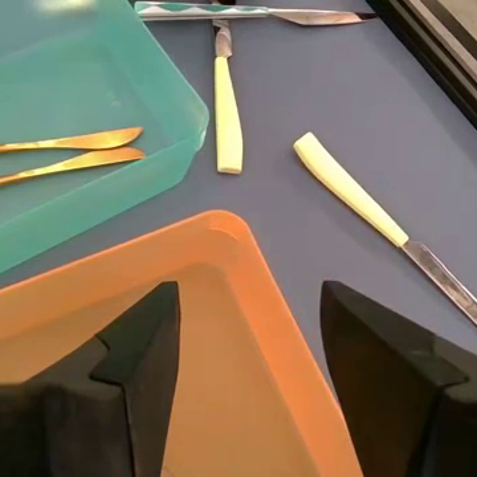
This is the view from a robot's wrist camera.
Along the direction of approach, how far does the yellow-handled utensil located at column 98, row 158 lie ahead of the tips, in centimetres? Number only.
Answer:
22.0
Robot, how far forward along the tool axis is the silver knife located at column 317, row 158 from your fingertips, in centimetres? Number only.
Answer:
23.2
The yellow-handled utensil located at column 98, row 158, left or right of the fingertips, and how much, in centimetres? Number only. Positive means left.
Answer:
+9.3
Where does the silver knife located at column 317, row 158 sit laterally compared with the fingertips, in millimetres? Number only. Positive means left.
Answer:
-72
